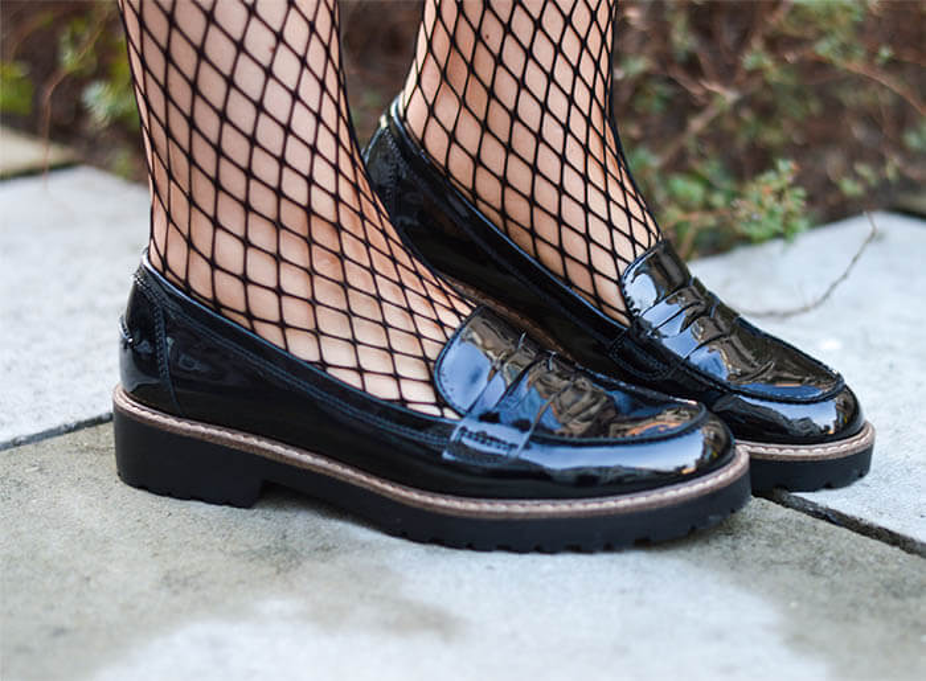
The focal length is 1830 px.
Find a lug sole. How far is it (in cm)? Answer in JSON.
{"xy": [398, 504], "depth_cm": 74.6}
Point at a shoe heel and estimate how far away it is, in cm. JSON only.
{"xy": [183, 464], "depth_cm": 77.6}
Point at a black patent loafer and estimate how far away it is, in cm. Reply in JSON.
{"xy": [410, 459], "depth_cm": 73.8}
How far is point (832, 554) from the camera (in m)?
0.74
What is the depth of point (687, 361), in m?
0.79
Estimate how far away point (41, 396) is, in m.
0.90
